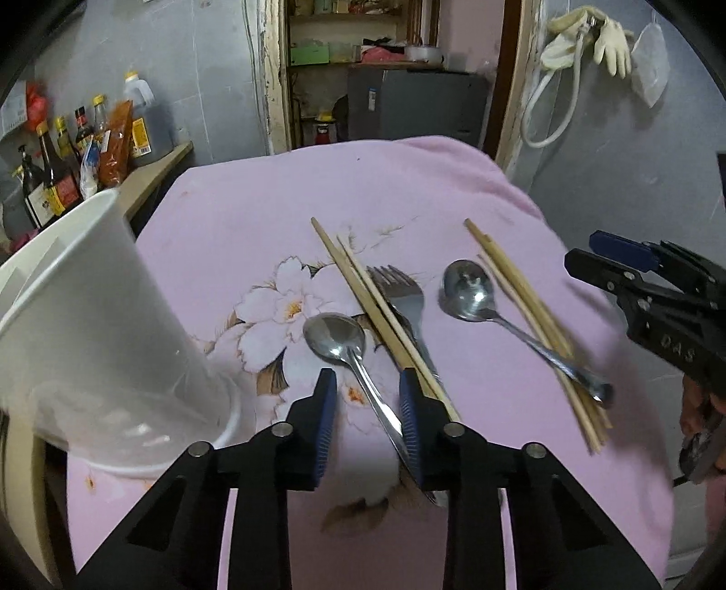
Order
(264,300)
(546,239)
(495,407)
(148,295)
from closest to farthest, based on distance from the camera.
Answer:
(148,295) < (495,407) < (264,300) < (546,239)

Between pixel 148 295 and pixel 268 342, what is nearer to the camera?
pixel 148 295

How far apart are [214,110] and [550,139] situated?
92.7 cm

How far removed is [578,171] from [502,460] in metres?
0.91

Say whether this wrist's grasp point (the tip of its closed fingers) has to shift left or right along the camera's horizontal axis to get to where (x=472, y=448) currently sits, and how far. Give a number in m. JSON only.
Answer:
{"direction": "right", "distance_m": 0.032}

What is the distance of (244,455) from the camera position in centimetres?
6.9

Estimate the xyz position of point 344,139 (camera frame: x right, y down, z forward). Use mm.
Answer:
(-120, -980, 1428)

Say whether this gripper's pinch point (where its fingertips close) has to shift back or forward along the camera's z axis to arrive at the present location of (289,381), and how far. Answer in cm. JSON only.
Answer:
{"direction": "forward", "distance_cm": 2.1}

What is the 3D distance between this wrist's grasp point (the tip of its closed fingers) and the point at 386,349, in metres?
0.04

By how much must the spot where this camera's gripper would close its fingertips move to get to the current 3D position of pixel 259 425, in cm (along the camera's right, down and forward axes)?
(-5.6, 2.9, 0.3)

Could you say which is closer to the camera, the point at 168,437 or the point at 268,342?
the point at 168,437

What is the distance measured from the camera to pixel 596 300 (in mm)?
194

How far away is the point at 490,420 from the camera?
0.14 m

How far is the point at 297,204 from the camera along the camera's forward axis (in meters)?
0.27

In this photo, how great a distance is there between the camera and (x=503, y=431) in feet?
0.44

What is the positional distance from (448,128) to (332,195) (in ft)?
3.35

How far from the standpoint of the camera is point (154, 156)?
431 millimetres

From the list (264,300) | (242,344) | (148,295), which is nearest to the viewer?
(148,295)

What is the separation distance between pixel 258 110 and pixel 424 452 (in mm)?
734

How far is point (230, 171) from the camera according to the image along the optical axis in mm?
321

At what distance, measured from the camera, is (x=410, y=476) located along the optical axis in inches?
4.71

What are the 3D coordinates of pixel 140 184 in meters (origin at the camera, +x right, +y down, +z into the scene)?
(-0.422, -0.229, 0.360)

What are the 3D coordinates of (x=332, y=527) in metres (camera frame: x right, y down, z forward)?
(-0.015, 0.105, 0.101)

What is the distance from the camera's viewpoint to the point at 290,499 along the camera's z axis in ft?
0.36

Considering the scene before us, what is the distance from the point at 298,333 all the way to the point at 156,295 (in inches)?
4.18

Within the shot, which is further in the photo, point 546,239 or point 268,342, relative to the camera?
point 546,239

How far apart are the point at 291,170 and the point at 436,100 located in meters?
0.92
